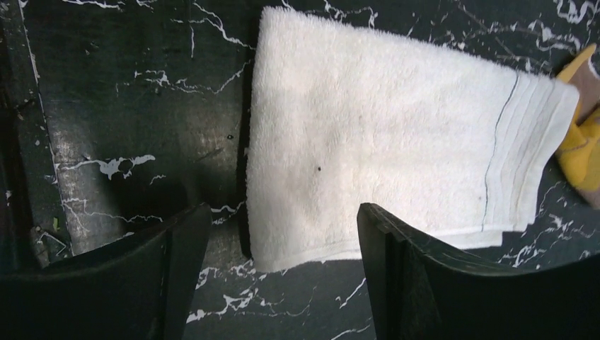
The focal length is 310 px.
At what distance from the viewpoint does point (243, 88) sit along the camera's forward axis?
0.187 meters

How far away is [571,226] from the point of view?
1.312 feet

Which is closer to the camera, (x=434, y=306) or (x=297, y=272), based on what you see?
(x=434, y=306)

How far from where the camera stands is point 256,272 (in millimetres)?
202

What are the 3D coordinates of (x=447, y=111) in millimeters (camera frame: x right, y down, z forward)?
(117, -49, 242)

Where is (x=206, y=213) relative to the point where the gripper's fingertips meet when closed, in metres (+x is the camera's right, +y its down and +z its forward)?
(-0.035, 0.002, -0.007)

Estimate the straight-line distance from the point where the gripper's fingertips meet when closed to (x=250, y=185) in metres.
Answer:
0.036

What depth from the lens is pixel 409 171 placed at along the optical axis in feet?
0.758

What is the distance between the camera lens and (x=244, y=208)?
19.4 centimetres

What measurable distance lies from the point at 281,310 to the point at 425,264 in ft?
0.532

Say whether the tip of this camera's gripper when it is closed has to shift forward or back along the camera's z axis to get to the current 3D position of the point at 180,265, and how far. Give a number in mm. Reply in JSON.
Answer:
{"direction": "back", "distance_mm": 41}

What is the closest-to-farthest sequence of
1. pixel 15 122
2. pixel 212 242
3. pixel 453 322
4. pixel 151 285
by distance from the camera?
pixel 453 322 < pixel 151 285 < pixel 15 122 < pixel 212 242

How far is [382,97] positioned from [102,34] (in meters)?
0.167

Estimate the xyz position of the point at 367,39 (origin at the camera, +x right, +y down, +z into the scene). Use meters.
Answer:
(0.043, -0.086, 0.198)

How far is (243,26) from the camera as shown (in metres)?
0.183

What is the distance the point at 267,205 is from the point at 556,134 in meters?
0.285

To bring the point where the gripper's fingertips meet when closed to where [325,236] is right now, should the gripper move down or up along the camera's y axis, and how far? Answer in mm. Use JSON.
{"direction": "down", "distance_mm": 23}

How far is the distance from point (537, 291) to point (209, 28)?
0.185 meters

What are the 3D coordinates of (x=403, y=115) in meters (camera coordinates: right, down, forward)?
(0.075, -0.042, 0.221)

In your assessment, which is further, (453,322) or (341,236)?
(341,236)

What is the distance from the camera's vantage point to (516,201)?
0.300 m

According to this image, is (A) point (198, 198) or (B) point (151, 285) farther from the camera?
(A) point (198, 198)

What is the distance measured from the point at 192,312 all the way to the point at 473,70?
272 mm

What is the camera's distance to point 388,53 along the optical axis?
20.8 cm

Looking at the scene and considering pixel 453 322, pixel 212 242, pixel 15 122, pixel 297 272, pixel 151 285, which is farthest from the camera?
pixel 297 272

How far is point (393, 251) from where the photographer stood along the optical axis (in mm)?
97

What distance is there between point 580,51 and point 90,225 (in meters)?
0.525
